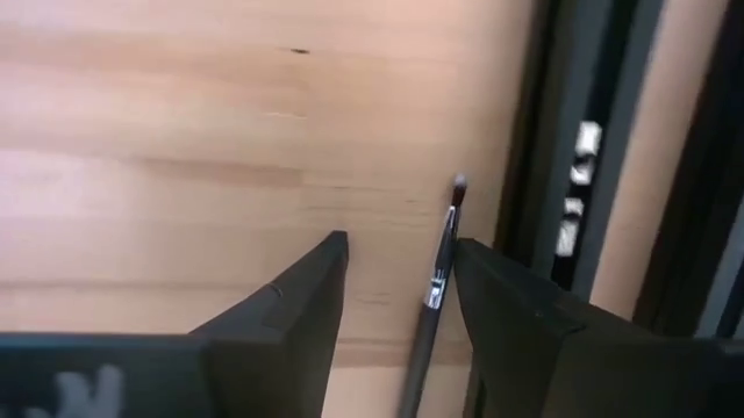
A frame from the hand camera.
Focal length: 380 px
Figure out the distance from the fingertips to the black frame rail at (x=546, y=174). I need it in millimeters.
Straight-line range from the fingertips to the black frame rail at (x=546, y=174): 46 millimetres.
